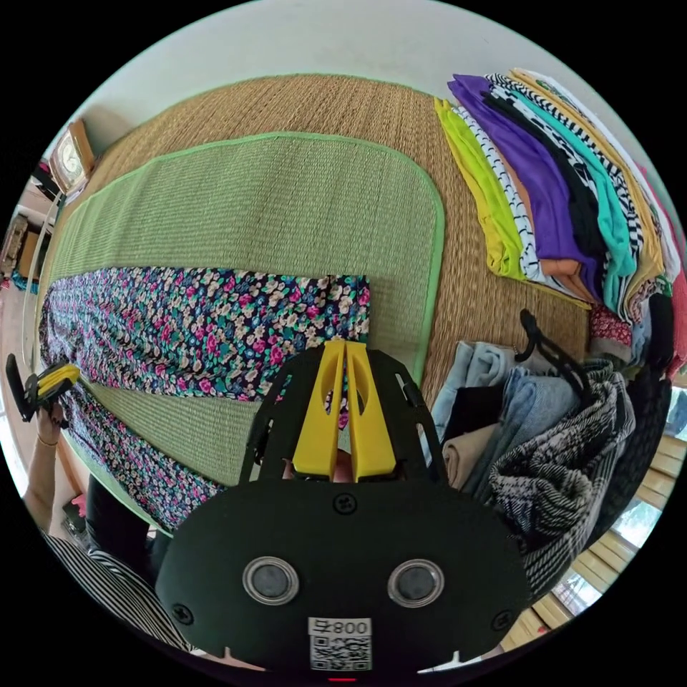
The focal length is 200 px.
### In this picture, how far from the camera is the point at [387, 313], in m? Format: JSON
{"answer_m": 0.180}

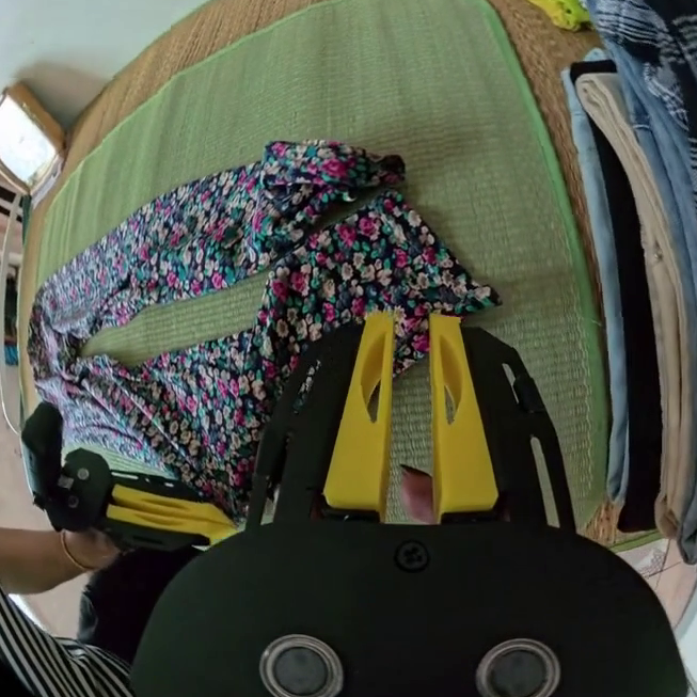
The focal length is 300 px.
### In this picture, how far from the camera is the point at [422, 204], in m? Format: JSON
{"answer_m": 0.204}

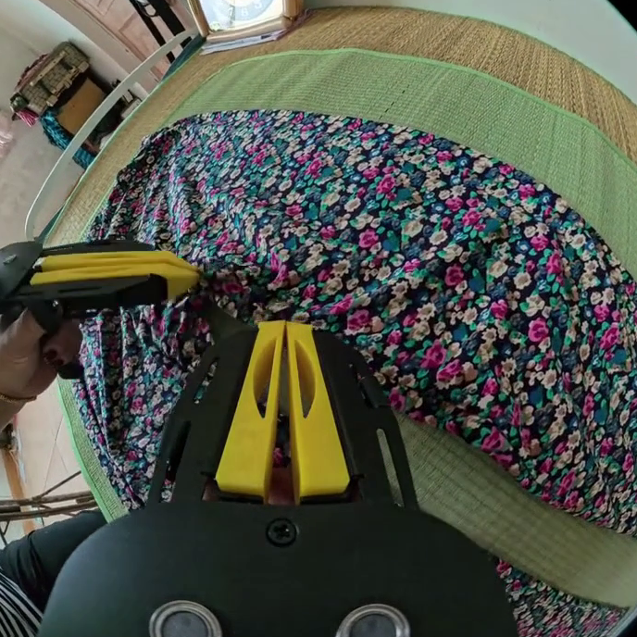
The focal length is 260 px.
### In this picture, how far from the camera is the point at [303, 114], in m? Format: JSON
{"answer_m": 0.211}

